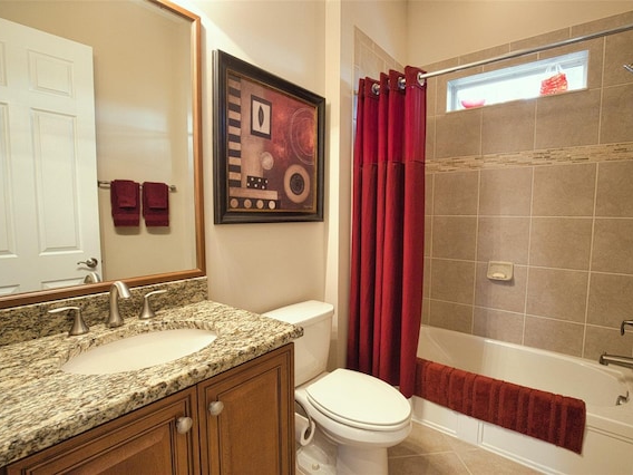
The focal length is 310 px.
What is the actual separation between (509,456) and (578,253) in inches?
49.1

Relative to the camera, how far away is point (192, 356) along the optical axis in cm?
78

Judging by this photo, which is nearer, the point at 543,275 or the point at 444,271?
the point at 543,275

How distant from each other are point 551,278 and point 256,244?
1.89 metres

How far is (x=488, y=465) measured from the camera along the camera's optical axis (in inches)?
61.0

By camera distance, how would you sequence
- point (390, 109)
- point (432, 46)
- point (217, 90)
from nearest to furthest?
point (217, 90) < point (390, 109) < point (432, 46)

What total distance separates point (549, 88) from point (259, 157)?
195 cm

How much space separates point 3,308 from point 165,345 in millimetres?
416

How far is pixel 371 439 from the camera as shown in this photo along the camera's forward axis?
115 centimetres

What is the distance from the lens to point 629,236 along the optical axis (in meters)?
1.74

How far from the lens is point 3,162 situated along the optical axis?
0.84 m

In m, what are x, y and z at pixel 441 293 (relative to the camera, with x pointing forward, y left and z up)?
(2.40, -0.98, -0.44)

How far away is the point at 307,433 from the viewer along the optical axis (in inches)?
55.9

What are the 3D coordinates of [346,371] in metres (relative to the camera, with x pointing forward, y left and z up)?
(1.54, -0.15, -0.67)

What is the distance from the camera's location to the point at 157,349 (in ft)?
3.33

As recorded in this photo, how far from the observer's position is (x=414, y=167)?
1.64 metres

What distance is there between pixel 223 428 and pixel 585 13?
9.13ft

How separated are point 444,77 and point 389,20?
566mm

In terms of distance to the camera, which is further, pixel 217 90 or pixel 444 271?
pixel 444 271

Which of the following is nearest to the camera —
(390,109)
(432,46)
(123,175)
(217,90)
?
(123,175)

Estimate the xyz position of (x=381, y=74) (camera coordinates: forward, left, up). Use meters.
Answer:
(1.76, -0.38, 0.94)

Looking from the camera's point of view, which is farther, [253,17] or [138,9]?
[253,17]

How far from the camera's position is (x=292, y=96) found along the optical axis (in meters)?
1.59
